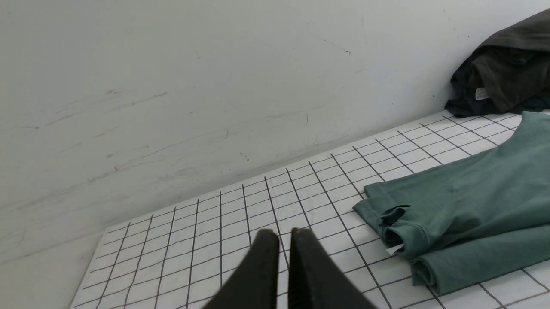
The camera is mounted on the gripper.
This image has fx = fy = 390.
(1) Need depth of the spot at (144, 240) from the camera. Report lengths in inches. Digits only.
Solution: 27.9
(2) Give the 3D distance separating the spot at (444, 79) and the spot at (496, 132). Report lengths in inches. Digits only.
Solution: 7.2
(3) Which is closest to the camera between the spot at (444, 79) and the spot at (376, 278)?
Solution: spot at (376, 278)
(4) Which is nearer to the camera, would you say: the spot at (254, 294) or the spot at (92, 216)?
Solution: spot at (254, 294)
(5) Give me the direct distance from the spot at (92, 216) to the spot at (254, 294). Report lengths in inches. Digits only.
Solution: 32.8
